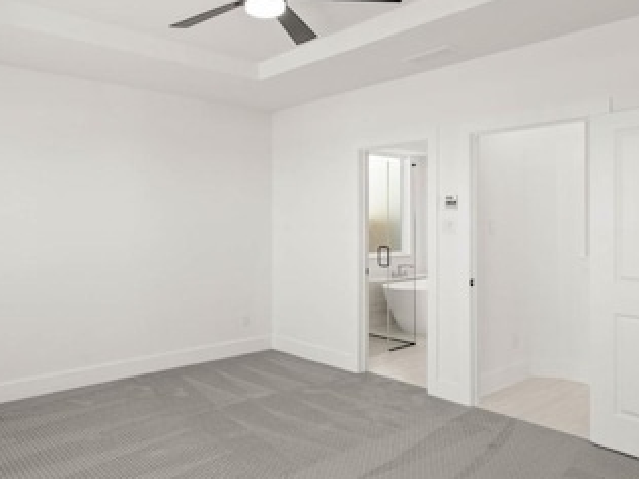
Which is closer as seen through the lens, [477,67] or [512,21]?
[512,21]

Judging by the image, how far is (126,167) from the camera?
482 cm

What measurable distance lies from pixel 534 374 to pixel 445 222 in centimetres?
185

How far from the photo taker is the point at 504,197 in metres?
4.97

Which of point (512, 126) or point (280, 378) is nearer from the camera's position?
point (512, 126)

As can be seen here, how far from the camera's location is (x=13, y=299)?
163 inches

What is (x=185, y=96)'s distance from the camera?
5.20 meters

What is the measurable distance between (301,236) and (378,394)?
1890 millimetres

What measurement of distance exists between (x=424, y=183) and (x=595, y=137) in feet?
14.5

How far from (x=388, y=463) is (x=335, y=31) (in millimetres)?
2929

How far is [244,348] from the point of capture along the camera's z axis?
19.0ft

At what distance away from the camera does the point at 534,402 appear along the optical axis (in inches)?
179

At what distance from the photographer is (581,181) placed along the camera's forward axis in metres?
5.14

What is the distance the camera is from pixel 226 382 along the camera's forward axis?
4784 mm

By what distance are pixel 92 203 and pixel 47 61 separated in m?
1.22

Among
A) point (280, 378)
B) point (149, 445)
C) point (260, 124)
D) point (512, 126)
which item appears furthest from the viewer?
point (260, 124)

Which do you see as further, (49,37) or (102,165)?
(102,165)

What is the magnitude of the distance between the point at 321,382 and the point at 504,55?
3012mm

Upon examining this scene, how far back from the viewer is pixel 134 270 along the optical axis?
4912 mm

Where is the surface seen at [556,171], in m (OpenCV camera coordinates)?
(2.12, -0.63, 5.25)

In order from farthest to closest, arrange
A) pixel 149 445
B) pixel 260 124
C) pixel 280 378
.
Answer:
pixel 260 124 → pixel 280 378 → pixel 149 445

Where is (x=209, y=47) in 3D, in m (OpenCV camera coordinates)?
(-0.89, -1.53, 4.27)

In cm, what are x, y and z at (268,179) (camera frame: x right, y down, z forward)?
(-60, -67, 608)
